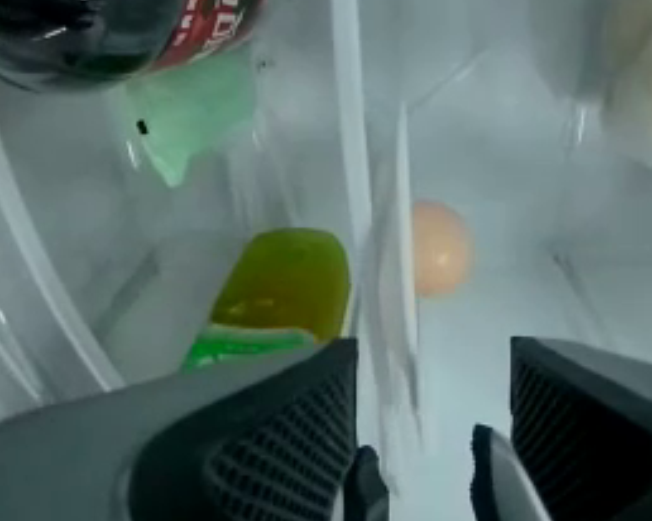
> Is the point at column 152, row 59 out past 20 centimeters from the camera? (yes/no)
no
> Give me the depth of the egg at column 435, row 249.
16.0 centimeters
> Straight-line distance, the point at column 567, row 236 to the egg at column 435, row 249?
37.1 centimeters
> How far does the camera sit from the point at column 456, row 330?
40.1 centimeters
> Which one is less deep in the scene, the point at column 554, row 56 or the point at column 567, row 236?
the point at column 554, row 56
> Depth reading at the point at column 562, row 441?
7.5 centimeters
